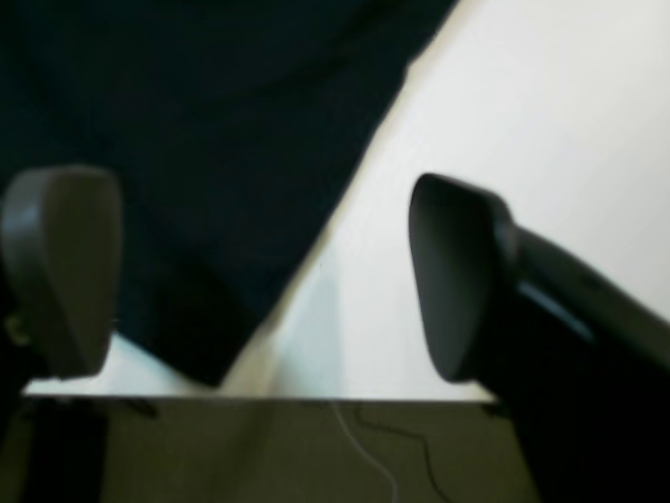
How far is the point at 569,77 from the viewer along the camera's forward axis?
0.540ft

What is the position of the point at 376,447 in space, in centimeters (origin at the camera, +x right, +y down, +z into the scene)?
(7.1, 35.8, 92.7)

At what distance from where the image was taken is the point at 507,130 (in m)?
0.16

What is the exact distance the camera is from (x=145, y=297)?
0.13 metres

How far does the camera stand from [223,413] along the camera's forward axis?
2.799ft

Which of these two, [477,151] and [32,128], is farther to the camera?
[477,151]

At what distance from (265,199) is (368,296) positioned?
0.04 metres

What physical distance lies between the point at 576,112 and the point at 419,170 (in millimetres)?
55

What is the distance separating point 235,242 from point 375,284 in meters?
0.04

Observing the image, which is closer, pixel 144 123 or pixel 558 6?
pixel 144 123

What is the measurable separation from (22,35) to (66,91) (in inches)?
0.76

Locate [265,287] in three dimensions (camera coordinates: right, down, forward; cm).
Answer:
(-2.0, 1.0, 13.8)

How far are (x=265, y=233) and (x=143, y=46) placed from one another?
6.3 cm

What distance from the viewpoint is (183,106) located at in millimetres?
134

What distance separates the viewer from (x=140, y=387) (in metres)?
0.13

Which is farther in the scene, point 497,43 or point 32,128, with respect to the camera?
point 497,43

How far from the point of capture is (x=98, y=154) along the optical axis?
128 millimetres

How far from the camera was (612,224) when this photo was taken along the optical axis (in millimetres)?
168

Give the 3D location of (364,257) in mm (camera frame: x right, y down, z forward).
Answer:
(8, 2, 147)

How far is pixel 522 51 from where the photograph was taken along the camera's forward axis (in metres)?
0.16

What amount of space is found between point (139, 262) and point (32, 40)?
6.8 centimetres
